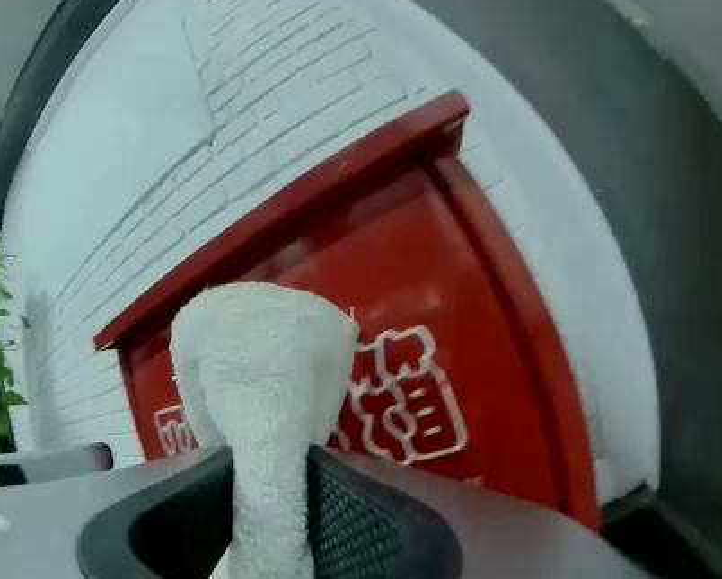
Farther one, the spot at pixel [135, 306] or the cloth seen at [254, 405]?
the spot at pixel [135, 306]
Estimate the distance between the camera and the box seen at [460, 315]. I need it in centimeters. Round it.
13 cm
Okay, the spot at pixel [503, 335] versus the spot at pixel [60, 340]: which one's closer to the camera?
the spot at pixel [503, 335]
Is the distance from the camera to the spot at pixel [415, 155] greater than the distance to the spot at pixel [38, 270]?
no
